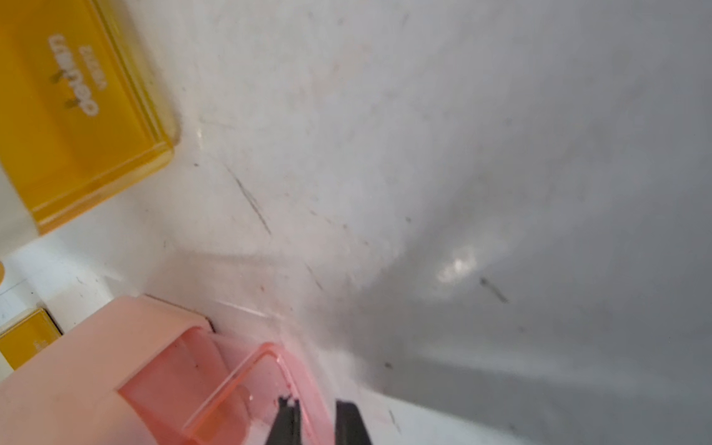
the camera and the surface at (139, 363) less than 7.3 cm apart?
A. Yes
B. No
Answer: B. No
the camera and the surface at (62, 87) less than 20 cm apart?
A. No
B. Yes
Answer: B. Yes
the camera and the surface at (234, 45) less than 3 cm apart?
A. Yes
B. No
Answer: B. No
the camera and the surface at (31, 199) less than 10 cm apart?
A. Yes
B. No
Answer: A. Yes
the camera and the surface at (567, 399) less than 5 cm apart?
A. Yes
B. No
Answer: B. No
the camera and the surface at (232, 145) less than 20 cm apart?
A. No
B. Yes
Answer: B. Yes
